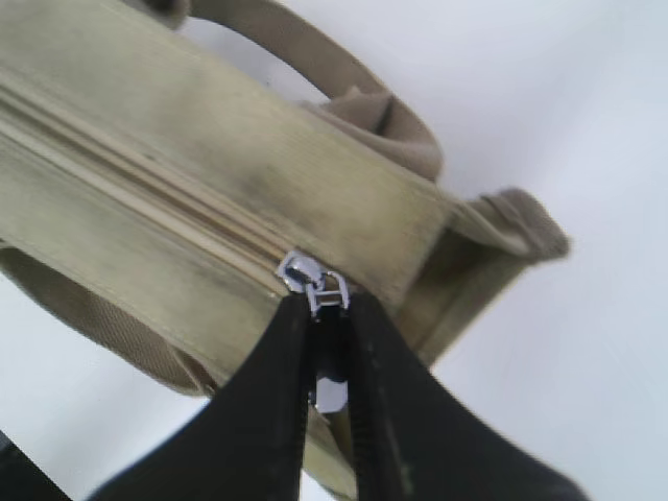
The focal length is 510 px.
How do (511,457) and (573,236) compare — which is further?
(573,236)

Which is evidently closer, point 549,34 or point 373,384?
point 373,384

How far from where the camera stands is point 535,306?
33.1cm

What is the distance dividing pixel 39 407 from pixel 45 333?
5.3cm

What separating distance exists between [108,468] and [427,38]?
0.364 m

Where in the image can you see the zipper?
[313, 279]

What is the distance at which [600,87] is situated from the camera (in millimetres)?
328

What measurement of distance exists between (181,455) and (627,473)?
356 mm

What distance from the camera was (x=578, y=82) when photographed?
32.9 centimetres

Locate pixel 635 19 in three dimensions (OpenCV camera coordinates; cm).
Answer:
(18.9, -13.4, 32.6)

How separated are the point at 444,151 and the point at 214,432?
0.953 ft

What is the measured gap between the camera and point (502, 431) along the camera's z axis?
0.333 metres

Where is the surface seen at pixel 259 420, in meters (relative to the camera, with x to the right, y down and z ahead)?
(-0.011, 0.026, 0.072)

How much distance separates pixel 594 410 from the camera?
32.8cm

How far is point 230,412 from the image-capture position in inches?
2.92

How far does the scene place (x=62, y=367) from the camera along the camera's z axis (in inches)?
14.20

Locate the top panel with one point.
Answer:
(209, 179)

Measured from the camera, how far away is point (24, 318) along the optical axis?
0.363 meters
